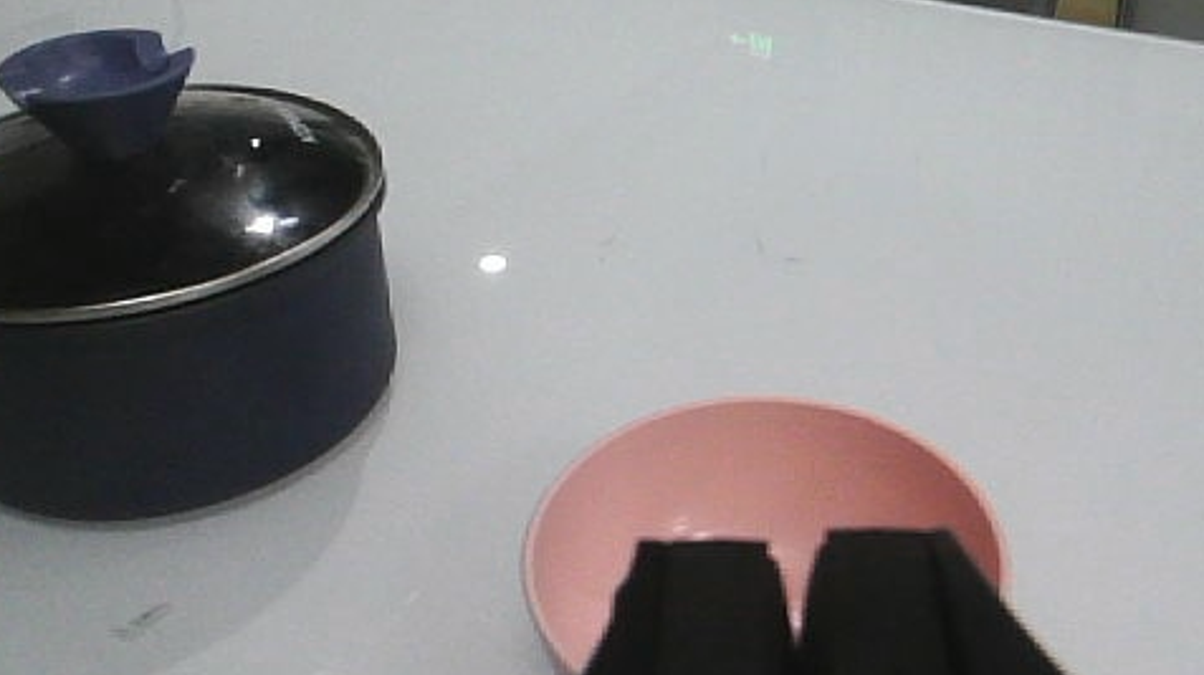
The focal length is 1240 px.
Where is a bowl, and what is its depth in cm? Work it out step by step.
Pixel: (762, 499)
Edge pixels: (524, 565), (959, 470)
Span in the image = √((959 − 524)² + (565 − 470)²) = 445 px
Real span ≈ 13.6 cm
Depth = focal length × real span ÷ span in the image = 1240 × 13.6 ÷ 445 = 37.9 cm
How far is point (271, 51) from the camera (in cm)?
80.2
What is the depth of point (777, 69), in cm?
80.3
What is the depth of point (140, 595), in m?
0.404
